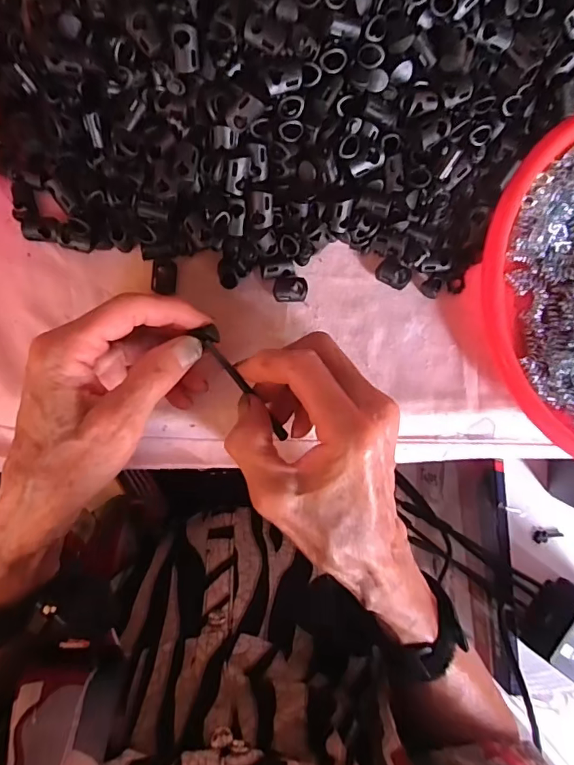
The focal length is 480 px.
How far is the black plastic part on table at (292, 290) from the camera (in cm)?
28.6
